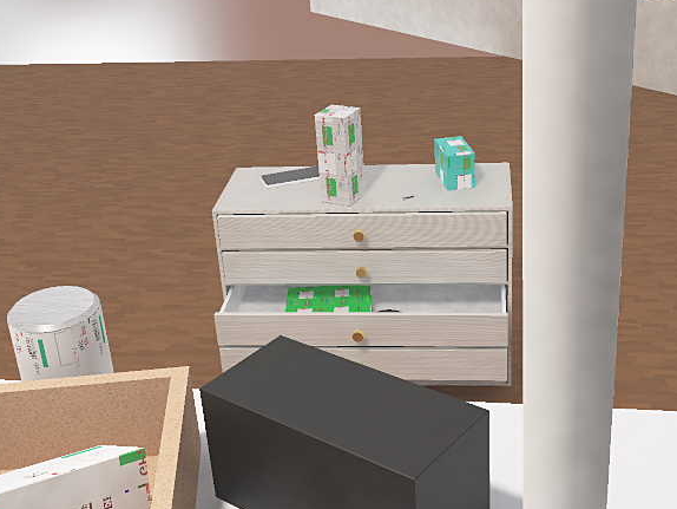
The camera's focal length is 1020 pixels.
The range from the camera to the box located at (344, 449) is 65cm.
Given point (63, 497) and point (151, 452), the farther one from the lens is point (151, 452).
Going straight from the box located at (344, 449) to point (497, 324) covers 159cm.
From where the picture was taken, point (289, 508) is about 71cm away.
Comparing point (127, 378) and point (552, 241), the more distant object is point (127, 378).
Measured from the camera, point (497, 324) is 220cm away.
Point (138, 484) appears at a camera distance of 71cm.
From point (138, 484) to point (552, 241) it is 42cm.
